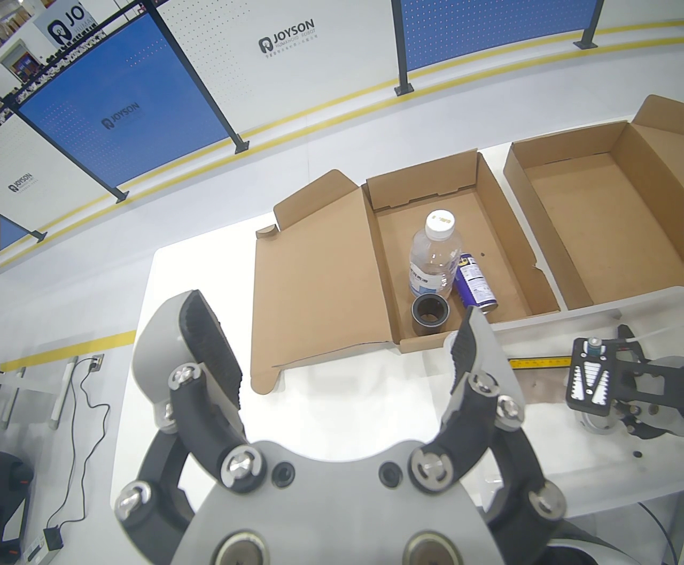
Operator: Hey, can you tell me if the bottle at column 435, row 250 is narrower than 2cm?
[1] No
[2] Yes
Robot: [1]
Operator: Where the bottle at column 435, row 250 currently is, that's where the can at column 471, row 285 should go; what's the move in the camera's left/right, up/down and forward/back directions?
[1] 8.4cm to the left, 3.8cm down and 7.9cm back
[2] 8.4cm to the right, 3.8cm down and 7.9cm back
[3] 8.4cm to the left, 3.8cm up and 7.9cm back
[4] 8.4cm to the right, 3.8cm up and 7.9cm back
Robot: [3]
